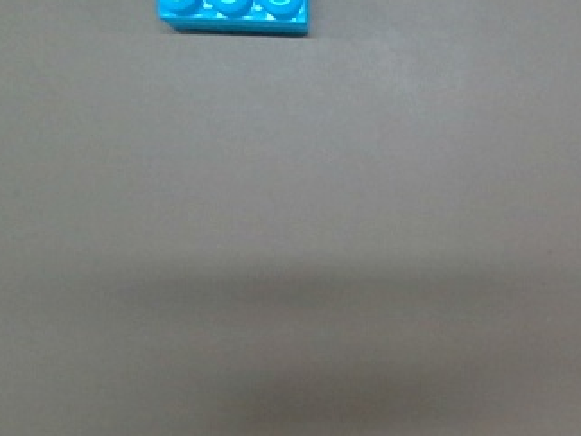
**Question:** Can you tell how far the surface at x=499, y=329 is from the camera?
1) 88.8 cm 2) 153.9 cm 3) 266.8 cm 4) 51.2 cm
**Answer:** 4

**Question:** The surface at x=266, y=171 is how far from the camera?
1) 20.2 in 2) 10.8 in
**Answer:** 1

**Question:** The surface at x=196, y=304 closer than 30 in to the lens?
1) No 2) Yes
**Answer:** 2

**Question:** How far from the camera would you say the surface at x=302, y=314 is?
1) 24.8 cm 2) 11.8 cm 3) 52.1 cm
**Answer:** 3

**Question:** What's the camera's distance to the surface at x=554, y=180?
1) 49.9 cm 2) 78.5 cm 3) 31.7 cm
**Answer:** 1

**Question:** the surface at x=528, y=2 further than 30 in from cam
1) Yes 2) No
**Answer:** 2

